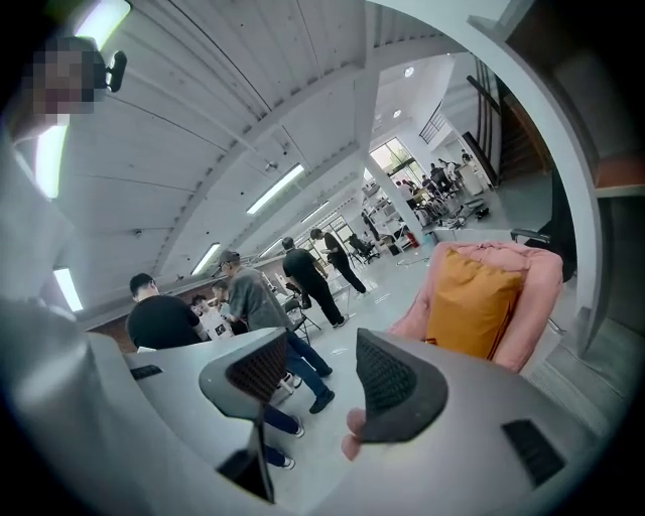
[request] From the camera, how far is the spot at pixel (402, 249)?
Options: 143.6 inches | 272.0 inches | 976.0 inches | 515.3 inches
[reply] 143.6 inches
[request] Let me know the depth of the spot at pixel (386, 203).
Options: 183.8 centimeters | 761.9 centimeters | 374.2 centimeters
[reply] 374.2 centimeters
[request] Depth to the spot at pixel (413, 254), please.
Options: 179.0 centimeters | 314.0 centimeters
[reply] 314.0 centimeters
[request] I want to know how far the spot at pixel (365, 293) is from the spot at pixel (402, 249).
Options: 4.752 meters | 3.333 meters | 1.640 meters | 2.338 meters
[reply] 1.640 meters
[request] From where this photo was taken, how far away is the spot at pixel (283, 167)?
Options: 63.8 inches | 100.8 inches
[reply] 100.8 inches
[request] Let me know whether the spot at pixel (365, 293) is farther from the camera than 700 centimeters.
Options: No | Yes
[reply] No
